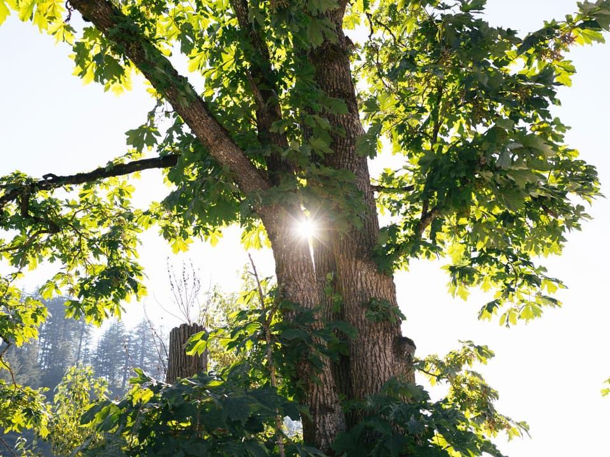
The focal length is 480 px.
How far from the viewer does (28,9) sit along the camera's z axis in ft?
12.1

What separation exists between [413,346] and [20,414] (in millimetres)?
5605

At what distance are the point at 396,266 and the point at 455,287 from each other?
0.83m

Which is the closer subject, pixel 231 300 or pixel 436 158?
pixel 436 158

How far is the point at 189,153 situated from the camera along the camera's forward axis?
4300mm

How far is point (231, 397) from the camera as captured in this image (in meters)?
2.24

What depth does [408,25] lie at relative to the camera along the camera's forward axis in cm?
453

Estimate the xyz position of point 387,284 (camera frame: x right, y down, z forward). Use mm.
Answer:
(790, 534, 4577)

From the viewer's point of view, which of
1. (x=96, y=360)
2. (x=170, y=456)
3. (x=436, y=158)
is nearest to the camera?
(x=170, y=456)

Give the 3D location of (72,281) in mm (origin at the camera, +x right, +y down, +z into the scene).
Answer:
(-3055, 696, 6238)

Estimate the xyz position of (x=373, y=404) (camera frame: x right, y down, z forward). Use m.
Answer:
(0.50, 1.28, 3.46)

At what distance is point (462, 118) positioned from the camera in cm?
438

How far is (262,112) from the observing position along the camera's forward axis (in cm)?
445

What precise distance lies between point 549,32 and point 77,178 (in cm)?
449

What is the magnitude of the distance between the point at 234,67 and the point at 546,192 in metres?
2.92

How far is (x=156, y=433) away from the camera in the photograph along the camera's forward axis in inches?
91.3

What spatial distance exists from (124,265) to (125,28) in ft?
10.3

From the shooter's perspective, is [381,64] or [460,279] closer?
[460,279]

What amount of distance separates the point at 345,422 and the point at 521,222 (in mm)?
2381

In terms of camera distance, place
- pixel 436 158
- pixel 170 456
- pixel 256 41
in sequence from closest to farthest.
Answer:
pixel 170 456 → pixel 436 158 → pixel 256 41

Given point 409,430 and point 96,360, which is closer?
point 409,430

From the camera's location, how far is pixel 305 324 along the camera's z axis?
12.5 feet

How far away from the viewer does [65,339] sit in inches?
2593
